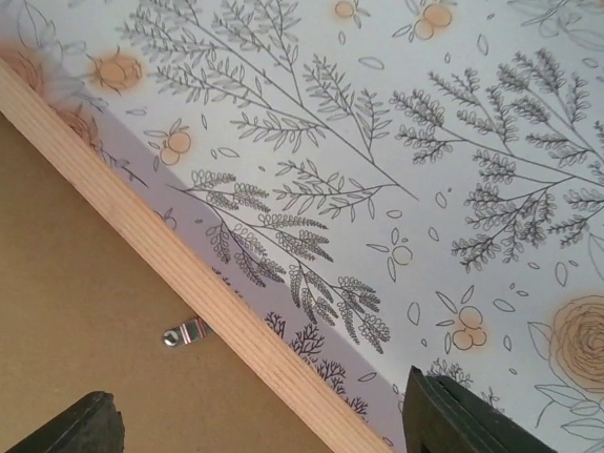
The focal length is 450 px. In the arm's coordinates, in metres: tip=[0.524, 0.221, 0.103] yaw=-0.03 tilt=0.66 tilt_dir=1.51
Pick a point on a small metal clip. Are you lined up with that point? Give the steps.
Small metal clip: pixel (194, 329)
Where the gripper would land if lowered straight down: (258, 388)
Error right in the picture ≈ -0.025 m
Error up in the picture ≈ 0.021 m
Picture right, in the arm's axes = (cos(yaw), sin(yaw)) = (cos(-0.03), sin(-0.03)) = (1.000, -0.030)
Picture up, in the arm's axes = (-sin(yaw), cos(yaw)) = (0.030, 1.000)
Move = error right × picture right + error up × picture up = -0.025 × (1.000, -0.030) + 0.021 × (0.030, 1.000) = (-0.024, 0.022) m
Goal = tip + move = (0.524, 0.221) + (-0.024, 0.022) = (0.500, 0.243) m
Distance to move = √((-0.024)² + 0.022²) = 0.033 m
Lined up (within 0.02 m)? 0.033 ≥ 0.02, so no
